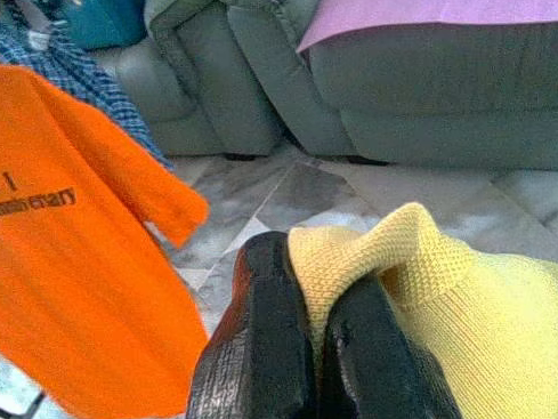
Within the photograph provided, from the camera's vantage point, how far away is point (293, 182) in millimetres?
1305

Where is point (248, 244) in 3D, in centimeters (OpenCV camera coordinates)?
(-0.6, 0.7, 8.4)

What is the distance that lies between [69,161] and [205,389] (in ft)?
1.803

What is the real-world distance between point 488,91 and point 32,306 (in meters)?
0.853

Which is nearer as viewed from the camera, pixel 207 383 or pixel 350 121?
pixel 207 383

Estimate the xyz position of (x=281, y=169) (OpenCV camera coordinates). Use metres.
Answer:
(0.005, -0.117, 1.362)

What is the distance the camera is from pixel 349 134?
1.131m

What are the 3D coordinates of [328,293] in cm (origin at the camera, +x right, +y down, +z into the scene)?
(0.7, 1.3, 6.9)

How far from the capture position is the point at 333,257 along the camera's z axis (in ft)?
0.242

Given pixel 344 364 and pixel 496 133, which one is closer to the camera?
pixel 344 364

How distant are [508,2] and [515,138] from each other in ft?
0.975

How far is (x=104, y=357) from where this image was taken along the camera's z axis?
2.375 ft

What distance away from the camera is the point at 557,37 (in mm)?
722

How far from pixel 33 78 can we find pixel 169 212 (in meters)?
0.213

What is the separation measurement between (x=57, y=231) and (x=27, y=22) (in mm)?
308

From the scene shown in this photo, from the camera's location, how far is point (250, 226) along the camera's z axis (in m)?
1.240

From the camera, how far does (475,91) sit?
0.865 m

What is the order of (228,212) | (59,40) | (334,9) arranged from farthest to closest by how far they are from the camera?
(228,212)
(334,9)
(59,40)

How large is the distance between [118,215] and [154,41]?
727mm

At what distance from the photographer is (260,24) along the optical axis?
1.012 m

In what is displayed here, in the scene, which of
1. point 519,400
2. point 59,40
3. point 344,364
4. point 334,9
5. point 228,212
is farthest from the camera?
point 228,212

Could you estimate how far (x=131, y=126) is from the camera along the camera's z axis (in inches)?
27.54

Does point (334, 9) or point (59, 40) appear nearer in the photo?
point (59, 40)
